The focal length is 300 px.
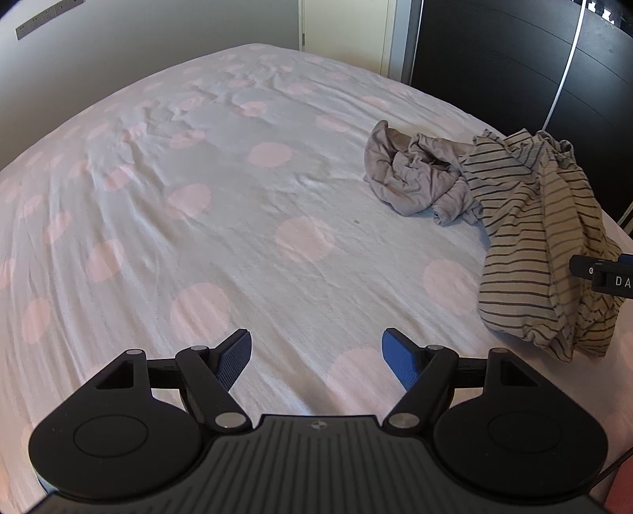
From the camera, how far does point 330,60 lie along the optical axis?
0.784m

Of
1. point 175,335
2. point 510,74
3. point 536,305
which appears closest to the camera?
point 536,305

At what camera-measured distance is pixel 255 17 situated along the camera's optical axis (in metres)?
1.471

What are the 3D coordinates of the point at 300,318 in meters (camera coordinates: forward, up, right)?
(0.291, -0.053, -0.018)

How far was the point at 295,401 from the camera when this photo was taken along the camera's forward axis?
0.243m

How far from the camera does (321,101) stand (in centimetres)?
57.0

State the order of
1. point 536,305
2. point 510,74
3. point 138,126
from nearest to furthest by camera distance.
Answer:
1. point 536,305
2. point 138,126
3. point 510,74

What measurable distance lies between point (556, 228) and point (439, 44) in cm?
163.8

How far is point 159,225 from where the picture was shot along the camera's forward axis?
0.361 m

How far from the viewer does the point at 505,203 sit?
0.288 m

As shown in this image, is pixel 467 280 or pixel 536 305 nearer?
pixel 536 305

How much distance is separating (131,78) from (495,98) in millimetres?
2065

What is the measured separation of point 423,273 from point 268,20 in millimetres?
2196

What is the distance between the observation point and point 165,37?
46.52 inches

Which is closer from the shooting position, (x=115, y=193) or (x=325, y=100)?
(x=115, y=193)

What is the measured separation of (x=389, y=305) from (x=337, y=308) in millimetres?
54

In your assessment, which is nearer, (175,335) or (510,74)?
(175,335)

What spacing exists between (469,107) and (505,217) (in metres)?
1.507

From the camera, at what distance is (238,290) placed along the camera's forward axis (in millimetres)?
308

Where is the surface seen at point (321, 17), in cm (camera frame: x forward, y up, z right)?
(158.9, 179.3, 2.1)

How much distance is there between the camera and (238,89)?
24.42 inches

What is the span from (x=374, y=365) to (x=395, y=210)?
0.210 metres

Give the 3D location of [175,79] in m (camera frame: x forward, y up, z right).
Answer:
(0.727, 0.592, -0.458)
